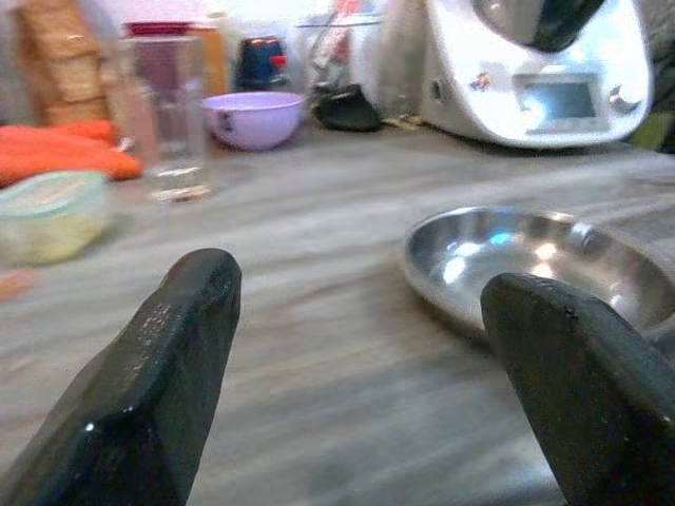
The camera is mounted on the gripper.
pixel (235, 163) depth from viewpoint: 54.0 cm
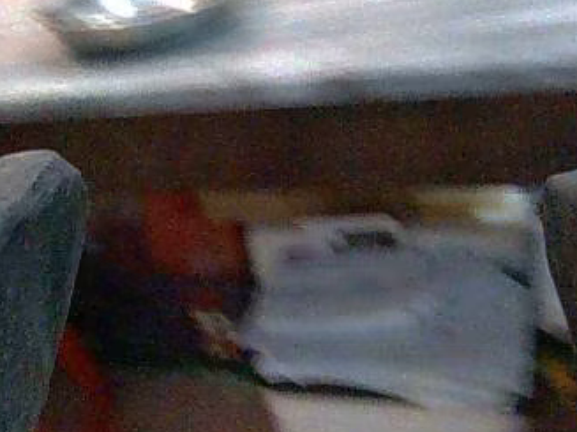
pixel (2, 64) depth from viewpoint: 51.2 cm
